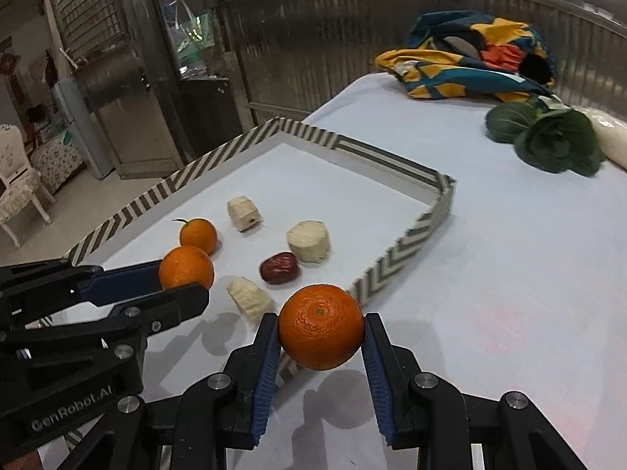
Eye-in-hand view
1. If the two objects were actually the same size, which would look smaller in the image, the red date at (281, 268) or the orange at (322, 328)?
the red date
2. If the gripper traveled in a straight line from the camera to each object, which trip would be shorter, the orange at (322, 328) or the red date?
the orange
